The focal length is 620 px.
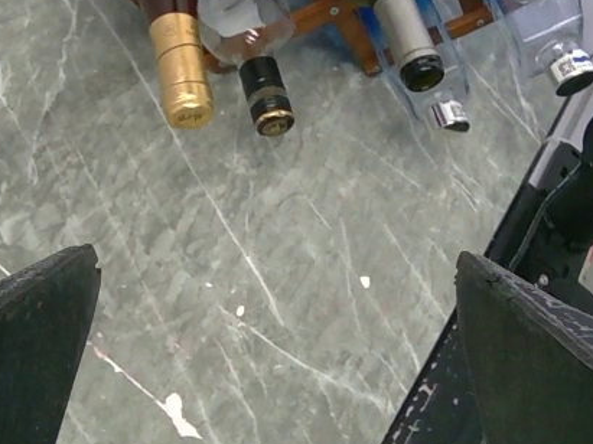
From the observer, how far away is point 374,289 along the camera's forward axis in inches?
19.44

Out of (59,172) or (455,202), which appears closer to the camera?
(59,172)

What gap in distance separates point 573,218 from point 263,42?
0.315 metres

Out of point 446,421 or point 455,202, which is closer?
point 446,421

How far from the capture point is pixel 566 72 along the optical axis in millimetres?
467

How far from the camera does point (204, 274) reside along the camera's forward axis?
1.470 feet

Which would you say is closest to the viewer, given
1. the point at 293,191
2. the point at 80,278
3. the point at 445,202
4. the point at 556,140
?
the point at 80,278

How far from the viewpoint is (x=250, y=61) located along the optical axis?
1.449 feet

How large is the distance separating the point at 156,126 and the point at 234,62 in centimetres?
8.0

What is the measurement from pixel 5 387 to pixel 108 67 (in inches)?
17.15

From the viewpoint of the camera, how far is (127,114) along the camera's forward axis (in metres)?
0.485

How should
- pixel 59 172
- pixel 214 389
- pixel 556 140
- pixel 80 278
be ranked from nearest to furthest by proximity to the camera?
pixel 80 278 < pixel 214 389 < pixel 59 172 < pixel 556 140

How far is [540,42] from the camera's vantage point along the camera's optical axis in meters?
0.473

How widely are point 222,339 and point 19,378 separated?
326mm

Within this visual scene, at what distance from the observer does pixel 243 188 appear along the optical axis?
49.3 centimetres

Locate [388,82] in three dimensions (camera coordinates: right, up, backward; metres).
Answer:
(0.090, 0.136, -0.600)

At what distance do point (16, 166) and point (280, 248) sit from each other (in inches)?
7.82

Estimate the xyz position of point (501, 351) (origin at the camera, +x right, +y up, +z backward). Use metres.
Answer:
(0.038, -0.024, -0.115)

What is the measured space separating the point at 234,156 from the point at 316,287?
12.5cm

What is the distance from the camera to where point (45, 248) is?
41.6 cm

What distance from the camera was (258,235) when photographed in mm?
479

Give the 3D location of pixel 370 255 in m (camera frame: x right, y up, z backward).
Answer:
(0.060, -0.027, -0.507)

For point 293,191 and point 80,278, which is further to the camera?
point 293,191
